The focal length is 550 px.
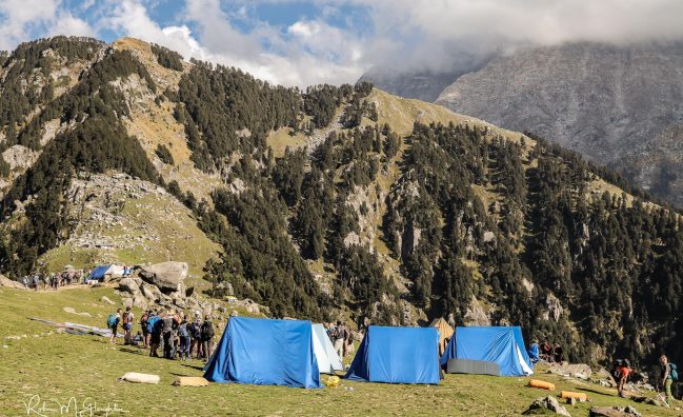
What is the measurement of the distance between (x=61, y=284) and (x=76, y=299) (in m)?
17.6

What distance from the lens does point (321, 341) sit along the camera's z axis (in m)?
40.0

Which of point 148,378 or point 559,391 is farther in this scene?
point 559,391

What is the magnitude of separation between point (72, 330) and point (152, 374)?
14.8 metres

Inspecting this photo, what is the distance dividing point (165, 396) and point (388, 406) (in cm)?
939

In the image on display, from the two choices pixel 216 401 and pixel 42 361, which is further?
pixel 42 361

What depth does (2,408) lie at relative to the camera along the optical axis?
16328mm

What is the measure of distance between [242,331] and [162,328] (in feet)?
27.7

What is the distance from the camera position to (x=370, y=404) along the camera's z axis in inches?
969

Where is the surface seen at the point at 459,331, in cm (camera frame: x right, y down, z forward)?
(958, 997, 4497)

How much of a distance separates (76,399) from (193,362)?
1668 cm

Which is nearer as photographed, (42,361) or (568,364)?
(42,361)

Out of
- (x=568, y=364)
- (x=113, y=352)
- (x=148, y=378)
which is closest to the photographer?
(x=148, y=378)

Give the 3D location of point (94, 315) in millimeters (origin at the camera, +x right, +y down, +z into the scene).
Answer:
(-22729, 9817, 50844)

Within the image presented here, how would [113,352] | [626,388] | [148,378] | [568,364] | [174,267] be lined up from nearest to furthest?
[148,378] → [113,352] → [626,388] → [568,364] → [174,267]

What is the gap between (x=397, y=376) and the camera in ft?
111

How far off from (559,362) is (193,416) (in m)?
47.0

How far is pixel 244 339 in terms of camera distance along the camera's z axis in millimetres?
29562

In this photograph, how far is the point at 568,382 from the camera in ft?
132

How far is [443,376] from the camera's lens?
3659 cm

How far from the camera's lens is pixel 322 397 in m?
26.0

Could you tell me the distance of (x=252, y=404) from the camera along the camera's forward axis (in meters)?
22.1

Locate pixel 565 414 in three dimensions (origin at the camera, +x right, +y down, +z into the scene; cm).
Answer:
(917, 841, 2262)
